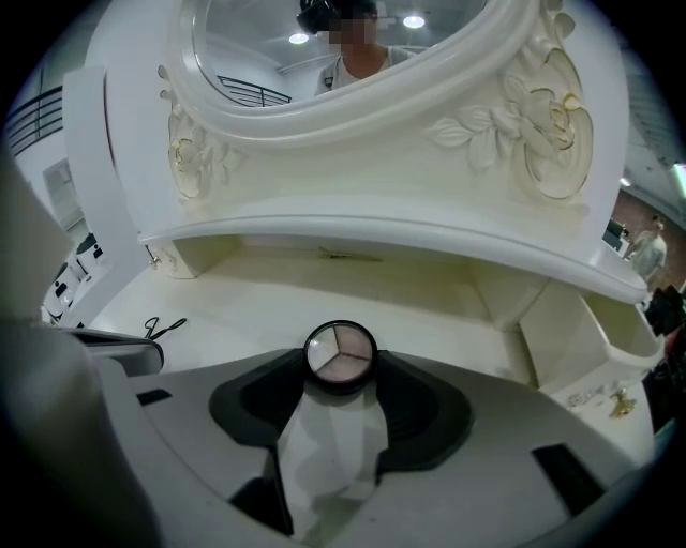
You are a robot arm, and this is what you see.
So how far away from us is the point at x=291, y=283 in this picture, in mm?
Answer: It's roughly 182 mm from the lens.
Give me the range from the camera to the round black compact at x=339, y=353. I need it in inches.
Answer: Around 3.8 in.
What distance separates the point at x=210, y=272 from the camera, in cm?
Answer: Close to 21.4 cm.
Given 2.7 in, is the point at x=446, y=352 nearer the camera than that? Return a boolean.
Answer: false
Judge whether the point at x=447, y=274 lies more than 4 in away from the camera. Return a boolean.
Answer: true
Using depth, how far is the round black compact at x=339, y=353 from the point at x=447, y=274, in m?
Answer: I get 0.155 m.
